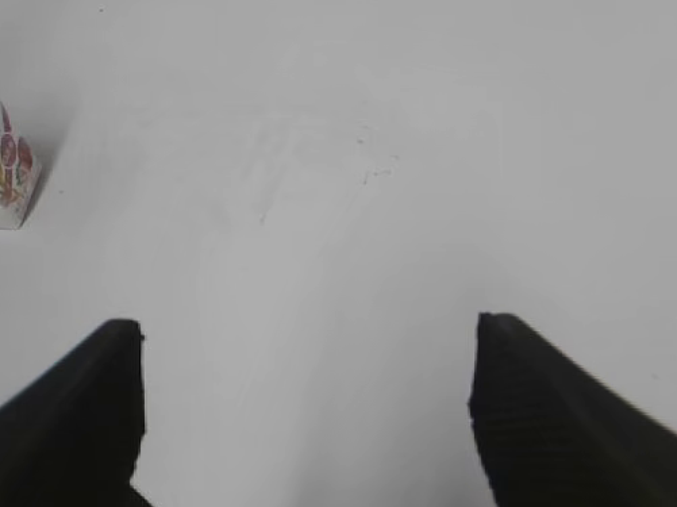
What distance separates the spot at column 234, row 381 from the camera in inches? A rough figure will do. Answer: 14
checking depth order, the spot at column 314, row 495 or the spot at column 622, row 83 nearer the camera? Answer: spot at column 314, row 495
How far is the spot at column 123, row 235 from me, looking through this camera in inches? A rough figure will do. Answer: 16
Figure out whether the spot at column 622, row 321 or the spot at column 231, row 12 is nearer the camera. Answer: spot at column 622, row 321
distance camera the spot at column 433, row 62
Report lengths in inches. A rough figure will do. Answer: 20
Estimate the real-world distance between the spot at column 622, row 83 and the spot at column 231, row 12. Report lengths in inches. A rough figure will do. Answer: 12
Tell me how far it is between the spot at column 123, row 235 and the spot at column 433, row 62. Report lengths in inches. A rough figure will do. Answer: 10
